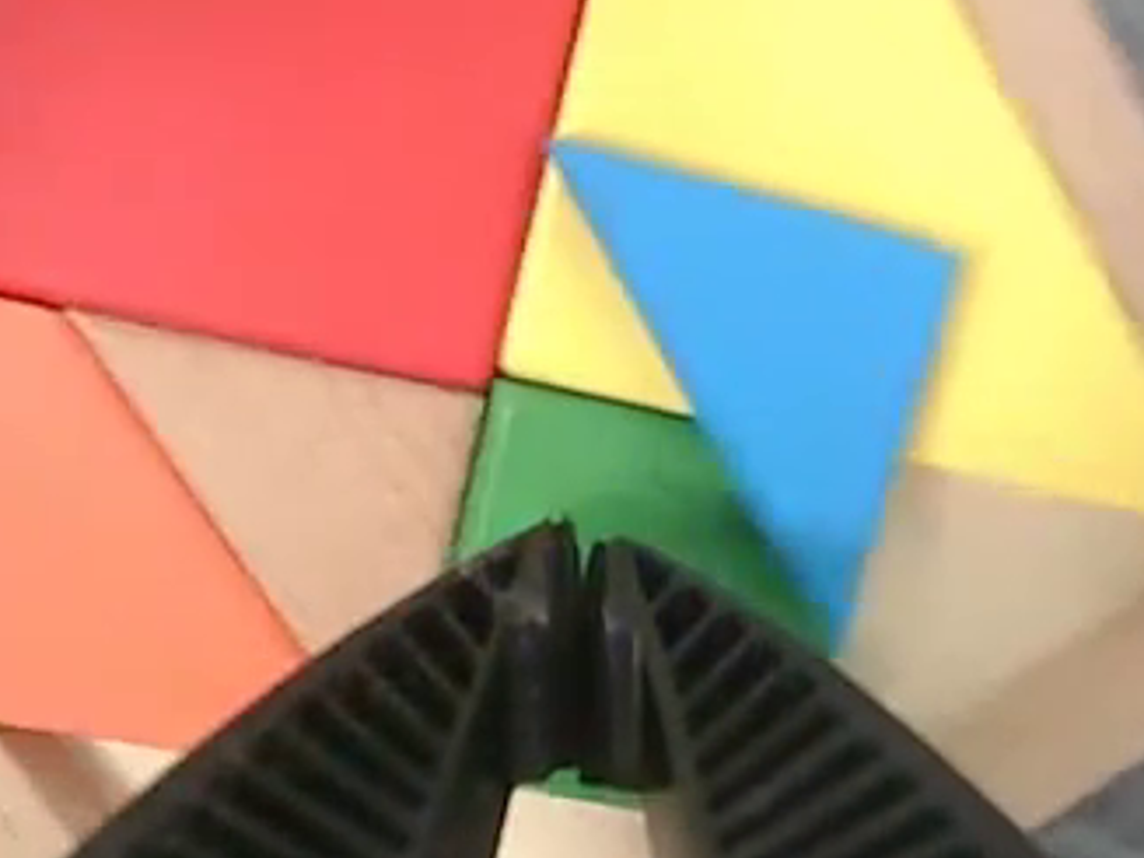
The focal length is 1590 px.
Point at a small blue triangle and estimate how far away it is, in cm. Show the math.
Pixel: (785, 341)
Endpoints: (691, 398), (954, 252)
Size in the image = sqrt((954 - 691)^2 + (398 - 252)^2) = 301 px
Actual size: about 2.6 cm
Distance from the camera = focal length * actual size / size in the image = 1590 * 2.6 / 301 = 13.7 cm
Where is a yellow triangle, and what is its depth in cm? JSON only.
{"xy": [767, 8], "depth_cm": 13.5}
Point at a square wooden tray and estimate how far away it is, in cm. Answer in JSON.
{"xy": [1065, 113], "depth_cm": 14.0}
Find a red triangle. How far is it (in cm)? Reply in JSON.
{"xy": [278, 78], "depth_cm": 13.0}
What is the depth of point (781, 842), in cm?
9.3
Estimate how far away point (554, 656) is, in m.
0.115
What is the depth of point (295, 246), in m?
0.131
